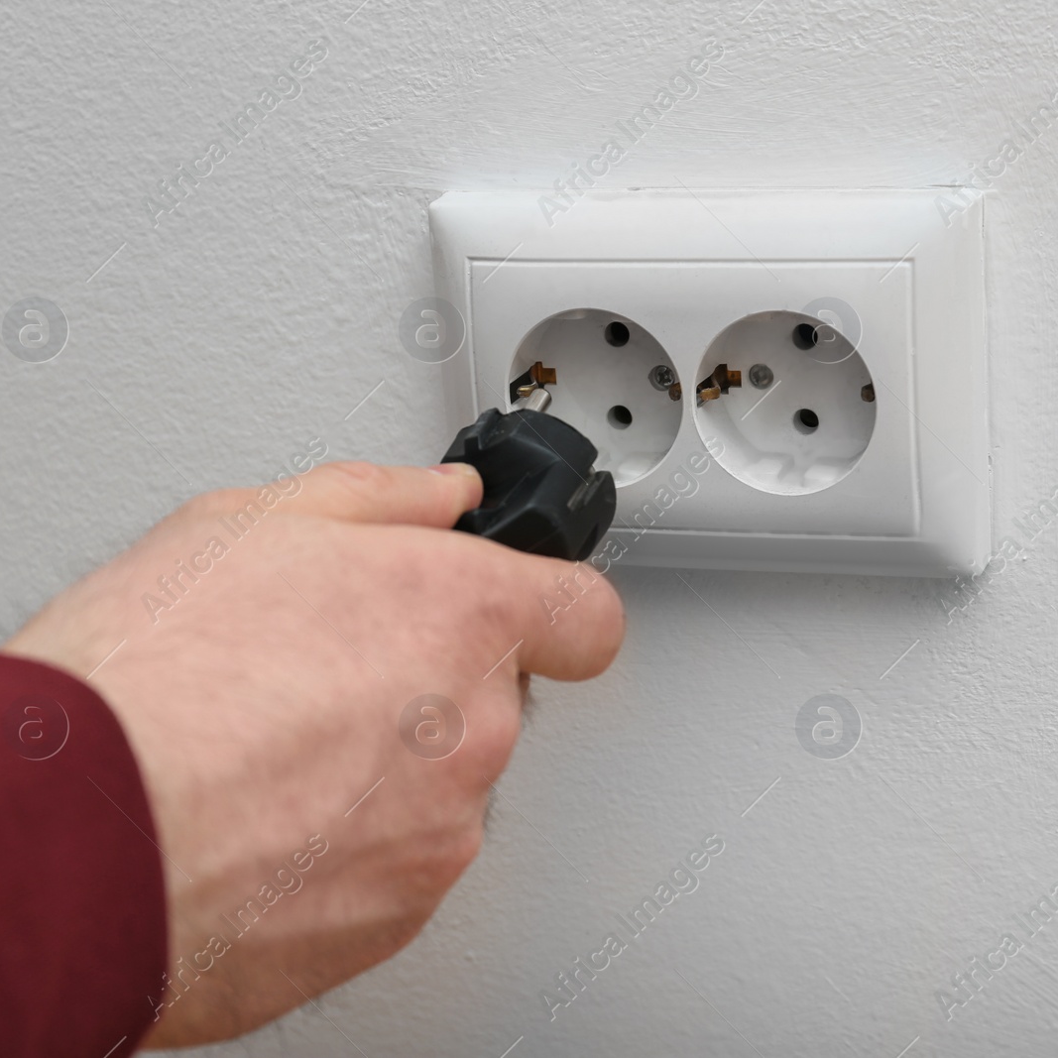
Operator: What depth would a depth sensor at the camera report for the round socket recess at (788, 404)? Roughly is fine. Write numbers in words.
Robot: Four hundred thirteen millimetres.
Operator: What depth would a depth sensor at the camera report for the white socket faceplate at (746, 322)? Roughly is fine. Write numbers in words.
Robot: Four hundred seven millimetres.
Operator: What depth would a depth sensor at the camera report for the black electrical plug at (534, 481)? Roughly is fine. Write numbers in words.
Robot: Three hundred eighty-one millimetres.
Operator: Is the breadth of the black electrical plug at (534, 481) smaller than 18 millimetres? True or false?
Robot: False.
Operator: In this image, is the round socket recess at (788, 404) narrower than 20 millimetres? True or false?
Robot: False.
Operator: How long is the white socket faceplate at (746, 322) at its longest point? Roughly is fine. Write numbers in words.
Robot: One hundred thirty-four millimetres.
